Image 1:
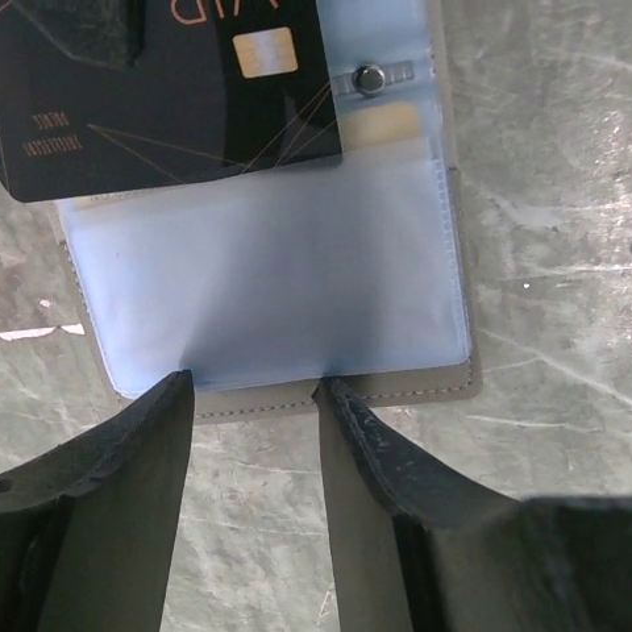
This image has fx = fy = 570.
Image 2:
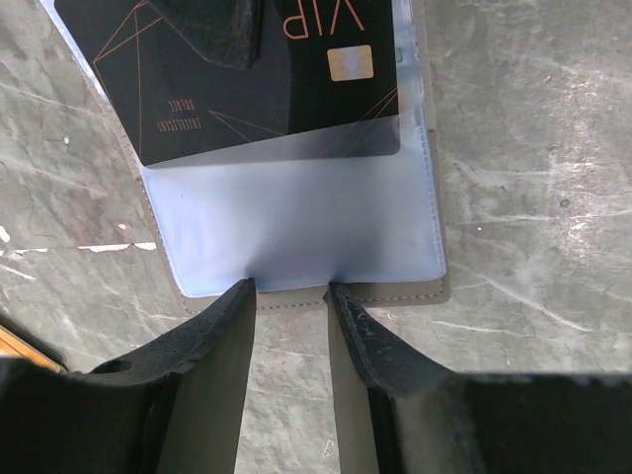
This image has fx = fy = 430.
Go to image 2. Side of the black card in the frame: left.
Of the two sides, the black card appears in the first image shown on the left.
